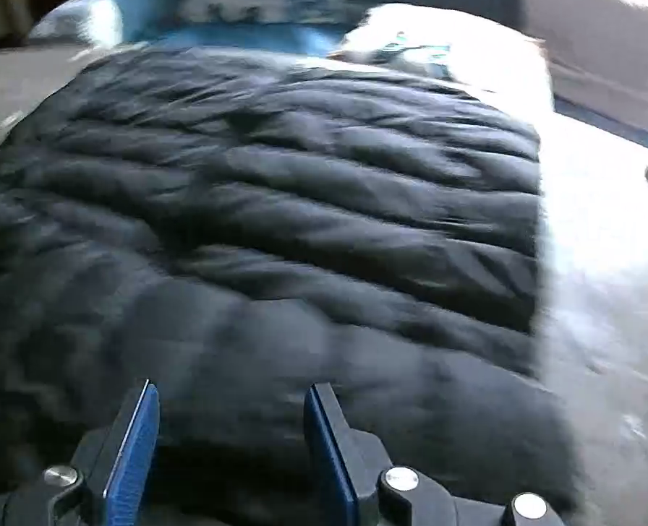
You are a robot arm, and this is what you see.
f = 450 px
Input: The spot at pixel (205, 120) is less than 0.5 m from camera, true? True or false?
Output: true
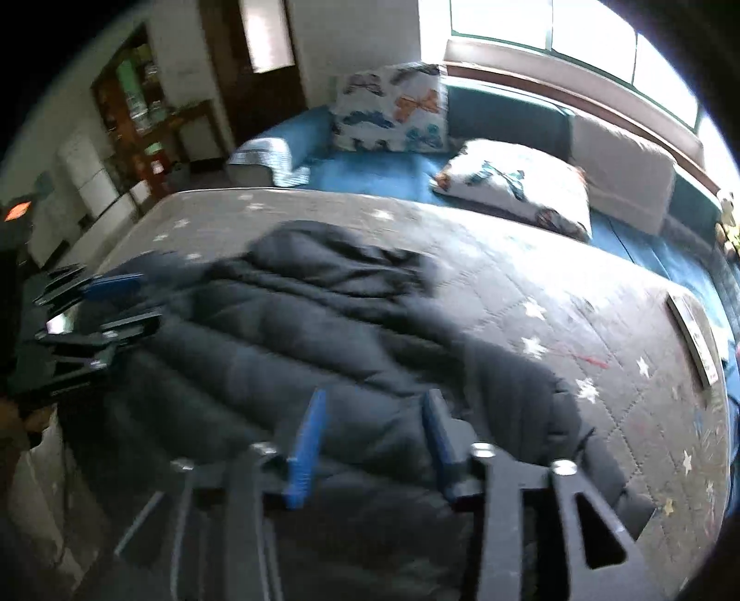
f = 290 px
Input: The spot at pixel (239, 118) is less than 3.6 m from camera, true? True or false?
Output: true
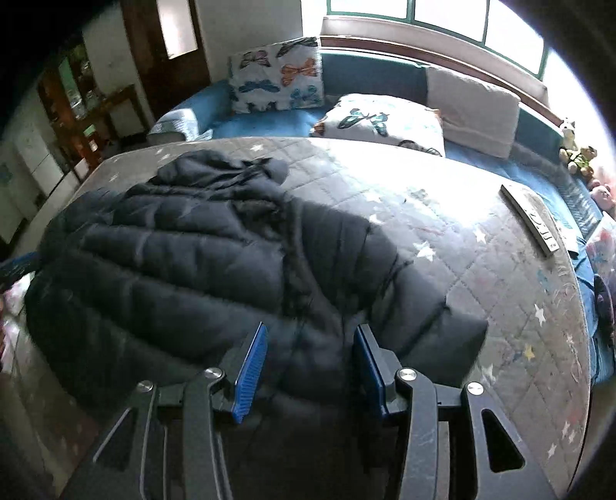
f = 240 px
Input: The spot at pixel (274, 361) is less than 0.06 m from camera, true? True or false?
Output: false
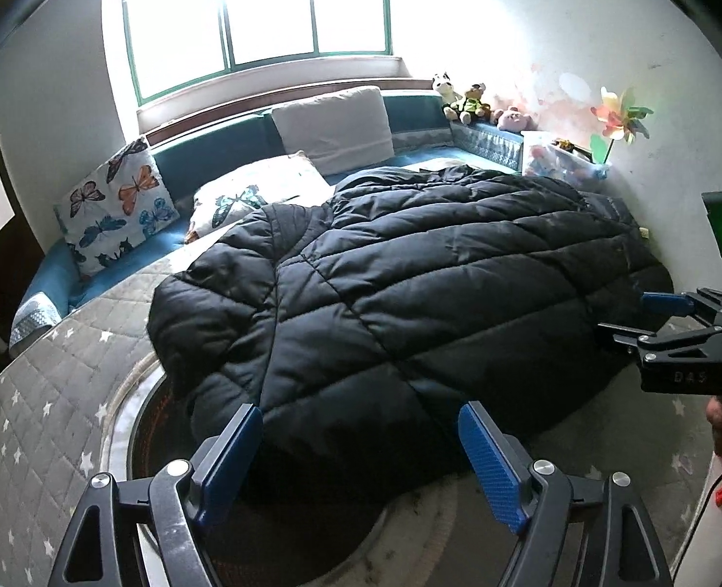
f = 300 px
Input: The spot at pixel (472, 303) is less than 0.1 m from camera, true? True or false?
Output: false
